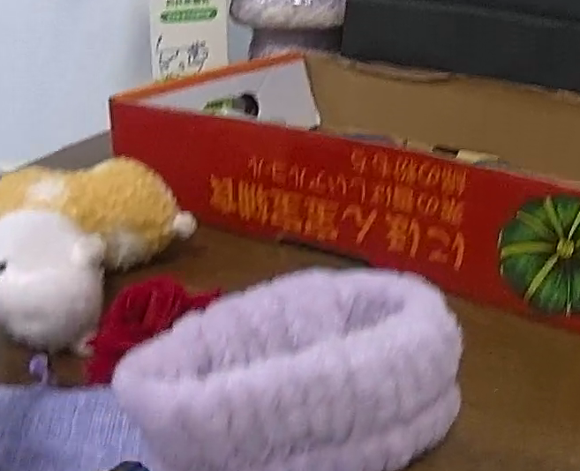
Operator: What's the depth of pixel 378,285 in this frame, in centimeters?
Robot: Approx. 19.5cm.
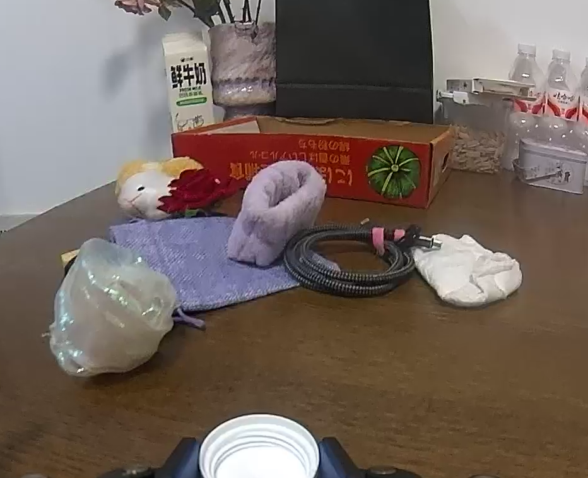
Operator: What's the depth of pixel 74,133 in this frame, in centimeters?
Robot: Approx. 104.8cm.
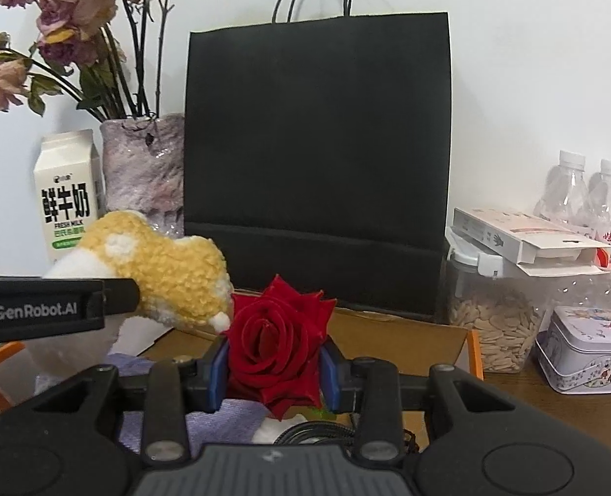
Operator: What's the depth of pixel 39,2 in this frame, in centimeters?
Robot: Approx. 20.9cm.
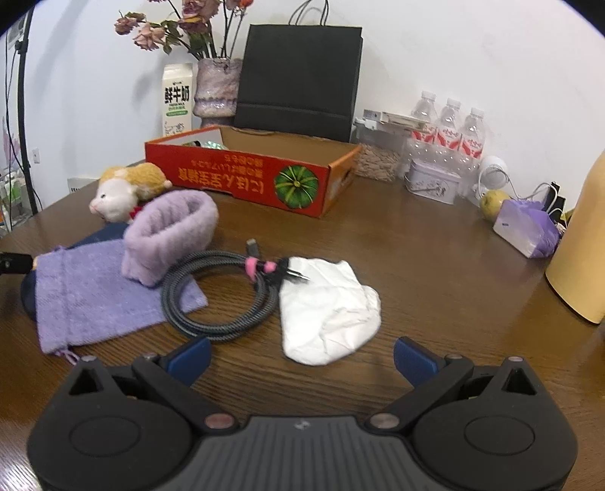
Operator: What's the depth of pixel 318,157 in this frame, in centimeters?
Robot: Approx. 52.4cm.
